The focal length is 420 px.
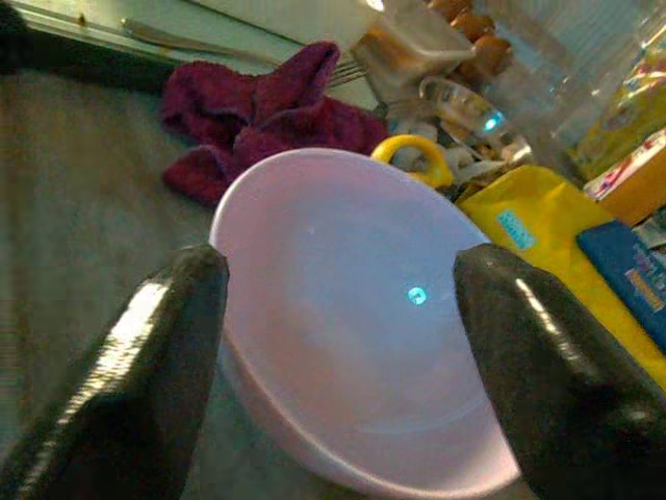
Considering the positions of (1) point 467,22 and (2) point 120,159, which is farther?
(1) point 467,22

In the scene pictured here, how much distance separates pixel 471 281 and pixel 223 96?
20.1cm

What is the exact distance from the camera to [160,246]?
19.7 cm

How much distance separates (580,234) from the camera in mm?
253

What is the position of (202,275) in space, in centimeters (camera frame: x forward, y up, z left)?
(8.0, -0.6, 2.4)

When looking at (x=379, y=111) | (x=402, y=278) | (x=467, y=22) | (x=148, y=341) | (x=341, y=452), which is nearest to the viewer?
(x=148, y=341)

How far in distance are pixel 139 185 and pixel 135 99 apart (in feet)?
0.23

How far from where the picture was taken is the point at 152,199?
0.21 meters

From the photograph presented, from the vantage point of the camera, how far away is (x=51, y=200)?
0.19 m

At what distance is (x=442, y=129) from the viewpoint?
1.210 ft

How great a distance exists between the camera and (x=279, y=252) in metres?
0.18

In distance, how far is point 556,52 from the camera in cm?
56.0

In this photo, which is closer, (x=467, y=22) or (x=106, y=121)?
(x=106, y=121)

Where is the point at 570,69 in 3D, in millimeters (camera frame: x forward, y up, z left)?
(545, 229, -316)

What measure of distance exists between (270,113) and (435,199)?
0.364 ft

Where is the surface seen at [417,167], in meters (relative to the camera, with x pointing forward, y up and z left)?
(0.251, 0.046, -0.052)

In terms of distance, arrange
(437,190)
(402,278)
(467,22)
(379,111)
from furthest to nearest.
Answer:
(467,22) → (379,111) → (437,190) → (402,278)

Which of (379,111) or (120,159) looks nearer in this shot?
(120,159)

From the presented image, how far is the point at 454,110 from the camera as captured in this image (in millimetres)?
418

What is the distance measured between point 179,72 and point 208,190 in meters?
0.07

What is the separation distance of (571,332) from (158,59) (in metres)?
0.26

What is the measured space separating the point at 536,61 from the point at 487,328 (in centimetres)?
60.8

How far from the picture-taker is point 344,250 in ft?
0.65
